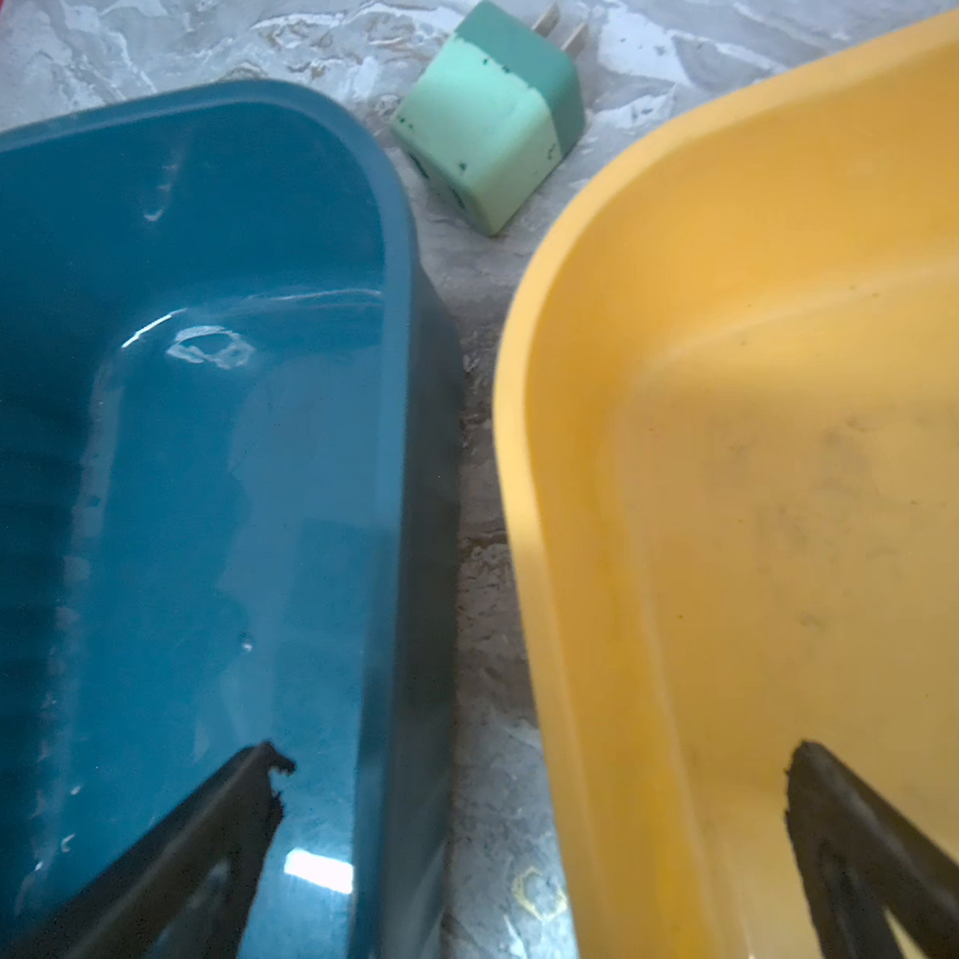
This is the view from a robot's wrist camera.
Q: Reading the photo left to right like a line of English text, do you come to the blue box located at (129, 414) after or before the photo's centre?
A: Before.
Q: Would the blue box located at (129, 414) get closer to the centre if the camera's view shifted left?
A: Yes.
